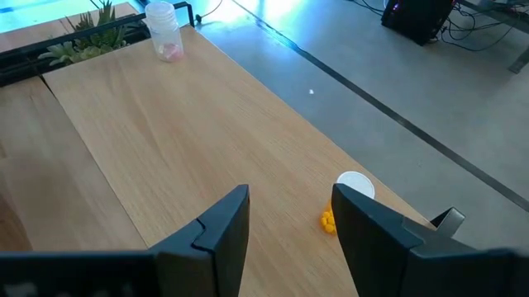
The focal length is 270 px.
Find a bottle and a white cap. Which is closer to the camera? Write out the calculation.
Bottle: at (162, 23), depth ~ 30.4 cm
White cap: at (351, 178), depth ~ 18.3 cm
Comparison: 18.3 < 30.4
Closer: white cap
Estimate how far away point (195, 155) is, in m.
0.257
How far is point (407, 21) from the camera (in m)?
2.259
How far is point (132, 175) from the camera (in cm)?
23.9
